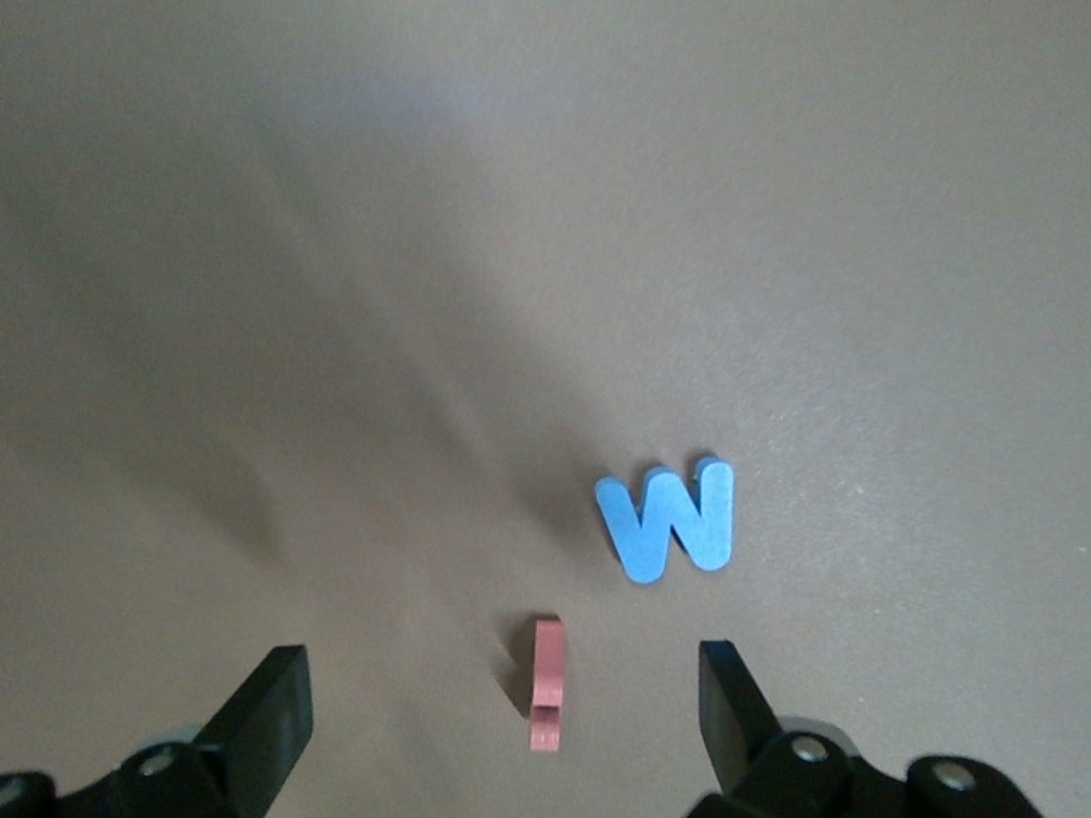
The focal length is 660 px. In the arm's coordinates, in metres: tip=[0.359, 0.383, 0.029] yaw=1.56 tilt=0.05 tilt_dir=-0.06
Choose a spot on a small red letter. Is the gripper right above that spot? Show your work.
Small red letter: at (546, 682)
Going straight down, the gripper lands at: (512, 589)
Error right in the picture ≈ 0.009 m
Error up in the picture ≈ -0.023 m
Picture right, in the arm's axes = (cos(yaw), sin(yaw)) = (cos(1.56), sin(1.56)) = (0.011, 1.000)
Picture up, in the arm's axes = (-sin(yaw), cos(yaw)) = (-1.000, 0.011)
Move = error right × picture right + error up × picture up = 0.009 × (0.011, 1.000) + (-0.023) × (-1.000, 0.011) = (0.023, 0.009) m
Target = tip + move = (0.359, 0.383) + (0.023, 0.009) = (0.382, 0.392) m
Distance to move = √(0.023² + 0.009²) = 0.025 m
Lined up (within 0.02 m)? 0.025 ≥ 0.02, so no
